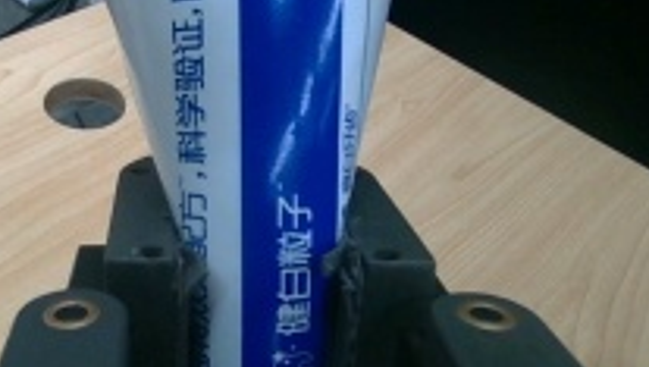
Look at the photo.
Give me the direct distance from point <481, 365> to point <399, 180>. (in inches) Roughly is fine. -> 14 in
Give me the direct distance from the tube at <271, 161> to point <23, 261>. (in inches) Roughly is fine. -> 10 in
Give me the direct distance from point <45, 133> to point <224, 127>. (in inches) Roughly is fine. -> 13 in
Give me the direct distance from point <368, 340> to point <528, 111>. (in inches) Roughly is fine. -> 18 in
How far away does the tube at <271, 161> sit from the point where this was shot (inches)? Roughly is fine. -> 3 in
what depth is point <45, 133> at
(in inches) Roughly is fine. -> 15 in
